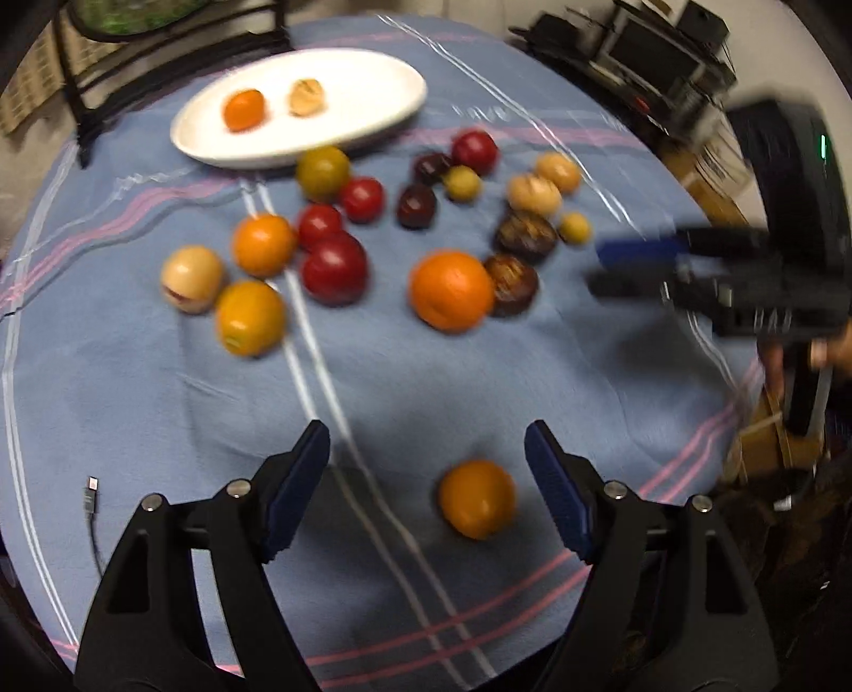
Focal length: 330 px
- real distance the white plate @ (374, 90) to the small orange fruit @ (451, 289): 281 mm
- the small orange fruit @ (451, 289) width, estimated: 42 mm
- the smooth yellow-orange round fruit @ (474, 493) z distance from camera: 127 mm
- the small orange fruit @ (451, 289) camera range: 157 mm
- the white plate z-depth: 277 mm
